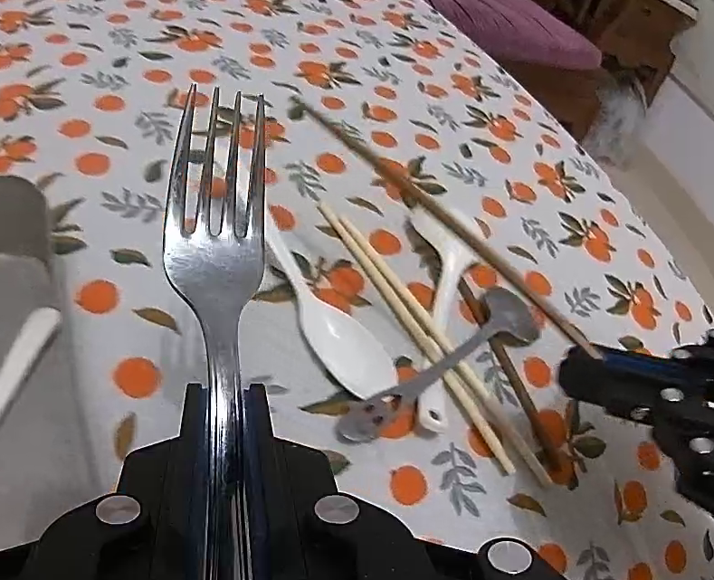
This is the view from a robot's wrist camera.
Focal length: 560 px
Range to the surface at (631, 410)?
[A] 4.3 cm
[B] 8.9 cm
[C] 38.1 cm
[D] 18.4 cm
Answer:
D
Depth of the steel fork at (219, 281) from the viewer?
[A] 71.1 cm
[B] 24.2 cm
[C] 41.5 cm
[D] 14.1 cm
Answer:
D
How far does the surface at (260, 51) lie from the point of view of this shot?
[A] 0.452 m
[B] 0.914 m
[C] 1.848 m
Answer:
A
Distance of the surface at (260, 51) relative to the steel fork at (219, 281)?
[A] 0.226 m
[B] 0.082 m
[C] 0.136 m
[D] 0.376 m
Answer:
D
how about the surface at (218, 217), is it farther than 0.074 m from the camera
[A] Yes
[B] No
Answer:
A
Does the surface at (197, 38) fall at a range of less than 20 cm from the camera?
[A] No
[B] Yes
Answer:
A
